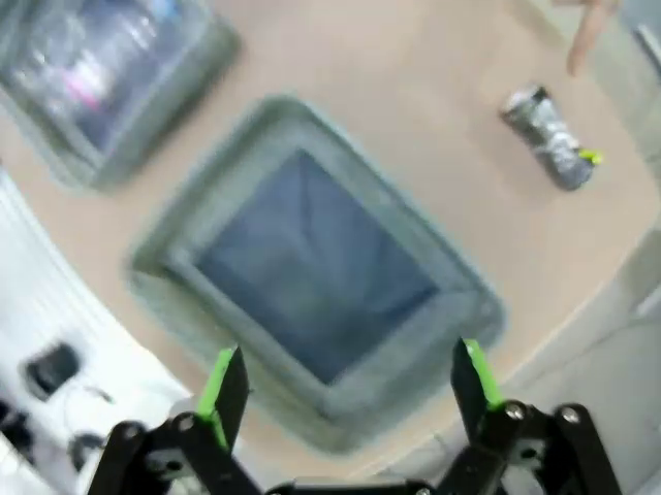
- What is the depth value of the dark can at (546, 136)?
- Its depth is about 30.2 centimeters.
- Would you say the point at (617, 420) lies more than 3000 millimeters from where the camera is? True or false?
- False
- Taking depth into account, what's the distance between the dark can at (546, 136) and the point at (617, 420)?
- I'd say 197.5 centimeters.
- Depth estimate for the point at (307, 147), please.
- 34.3 centimeters from the camera.
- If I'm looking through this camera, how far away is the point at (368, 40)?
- Somewhere near 33.2 centimeters.
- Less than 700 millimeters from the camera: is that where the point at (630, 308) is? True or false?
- False
